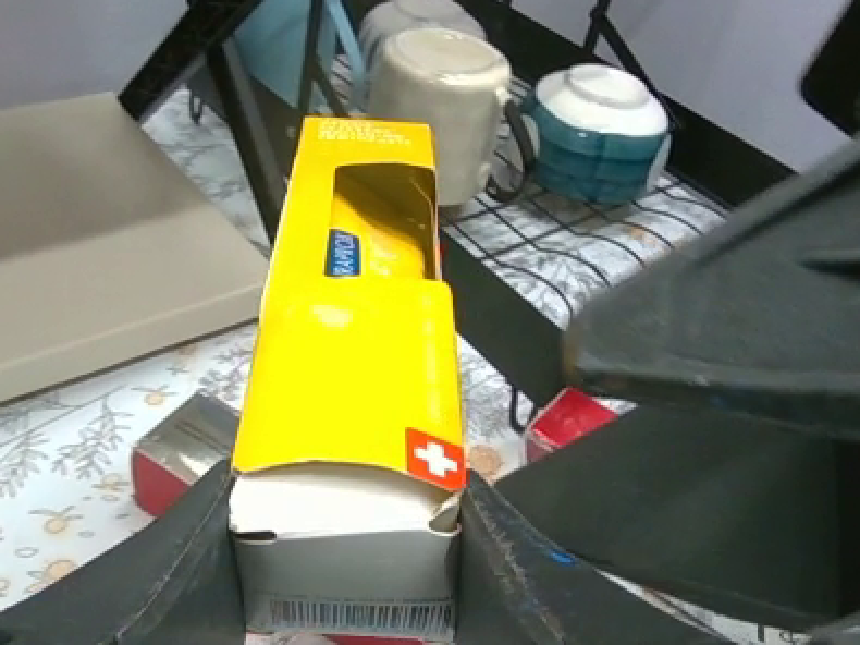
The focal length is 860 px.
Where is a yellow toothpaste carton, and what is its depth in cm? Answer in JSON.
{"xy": [347, 449], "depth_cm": 12.9}
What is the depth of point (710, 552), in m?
0.183
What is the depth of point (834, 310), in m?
0.113
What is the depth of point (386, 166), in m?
0.221
